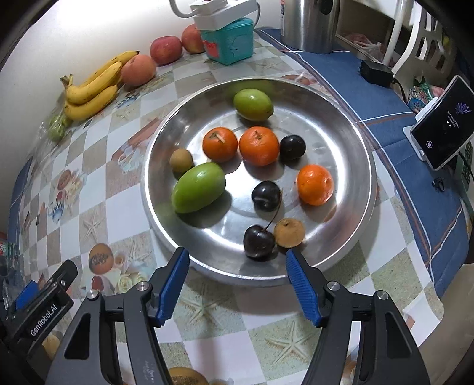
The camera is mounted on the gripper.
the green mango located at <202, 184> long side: 5.4 cm
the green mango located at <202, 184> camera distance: 15.2 cm
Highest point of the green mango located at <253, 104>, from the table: 3.4 cm
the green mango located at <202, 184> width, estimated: 3.5 cm
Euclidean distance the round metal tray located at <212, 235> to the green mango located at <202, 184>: 4.9 cm
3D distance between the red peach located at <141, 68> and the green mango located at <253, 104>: 25.0 cm
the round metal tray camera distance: 16.8 cm
